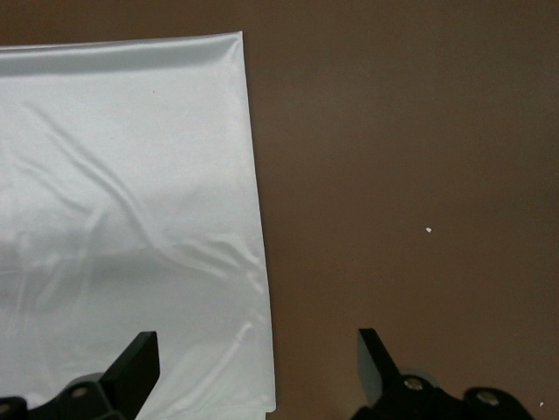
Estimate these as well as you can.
Seen from the camera, of the point at x=523, y=343 and the point at x=63, y=212 the further one is the point at x=523, y=343.
The point at x=22, y=323 is at a depth of 588 mm.
From the camera's viewpoint, the farther of the point at x=414, y=363 and the point at x=196, y=156 is the point at x=414, y=363.
The distance from the point at x=414, y=363 to the point at x=523, y=343 is 228 mm.
